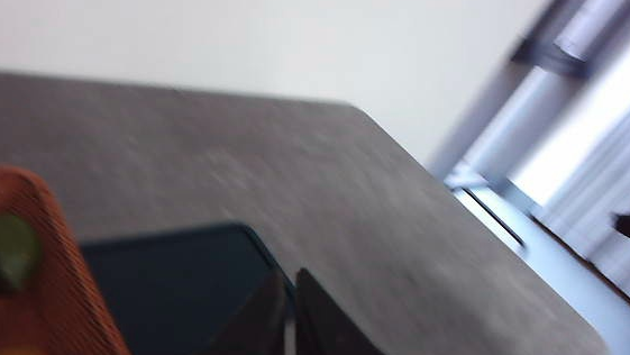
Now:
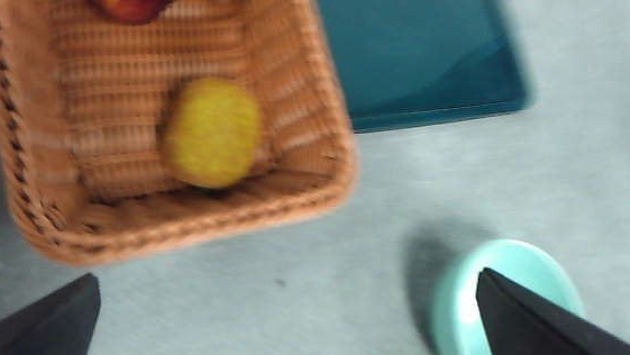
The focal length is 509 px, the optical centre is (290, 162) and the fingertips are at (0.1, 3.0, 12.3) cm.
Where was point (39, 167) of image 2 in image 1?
out of view
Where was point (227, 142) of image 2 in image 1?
out of view
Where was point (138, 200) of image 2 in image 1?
out of view
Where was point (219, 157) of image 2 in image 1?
out of view
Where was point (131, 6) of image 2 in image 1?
out of view
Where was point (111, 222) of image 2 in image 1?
out of view
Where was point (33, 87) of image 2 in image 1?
out of view
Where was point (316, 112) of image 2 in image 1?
[100, 354]
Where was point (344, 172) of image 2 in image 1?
out of view
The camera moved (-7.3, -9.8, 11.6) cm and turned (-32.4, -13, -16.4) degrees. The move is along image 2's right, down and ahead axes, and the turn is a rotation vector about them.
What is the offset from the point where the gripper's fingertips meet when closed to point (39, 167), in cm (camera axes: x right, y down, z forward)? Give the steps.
Same point in image 1: out of view, so can't triangulate
Depth ≈ 25.5 cm
Right of the camera = (x − centre x) × depth / focal length = (39 − 290) × 25.5 / 509 = -12.6 cm
Down from the camera = (y − centre y) × depth / focal length = (167 − 162) × 25.5 / 509 = 0.3 cm
Offset = (right, down, depth) − fingertips = (-12.6, 0.3, 25.5) − (0.1, 3.0, 12.3) = (-12.7, -2.7, 13.2) cm
Between the fingers? no
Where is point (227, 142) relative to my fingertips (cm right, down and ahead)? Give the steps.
Same point in image 1: out of view, so can't triangulate
Depth ≈ 30.5 cm
Right of the camera = (x − centre x) × depth / focal length = (227 − 290) × 30.5 / 509 = -3.8 cm
Down from the camera = (y − centre y) × depth / focal length = (142 − 162) × 30.5 / 509 = -1.2 cm
Offset = (right, down, depth) − fingertips = (-3.8, -1.2, 30.5) − (0.1, 3.0, 12.3) = (-3.9, -4.2, 18.2) cm
Between the fingers? no
